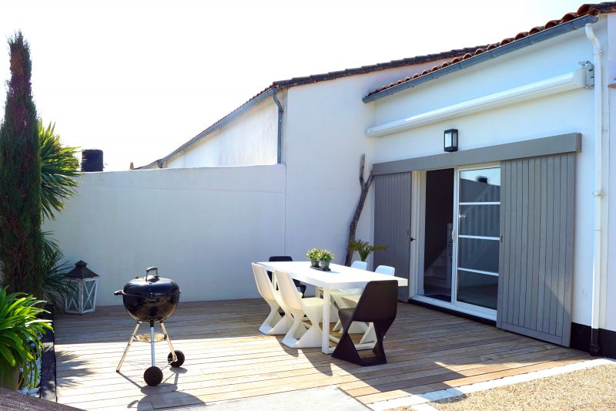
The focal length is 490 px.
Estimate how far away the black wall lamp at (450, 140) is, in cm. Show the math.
Edge pixels: (450, 129), (450, 152)
Real span ≈ 36.1 cm
Span in the image = 152 - 129 = 23 px
Depth = focal length × real span / span in the image = 490 × 36.1 / 23 = 769.1 cm
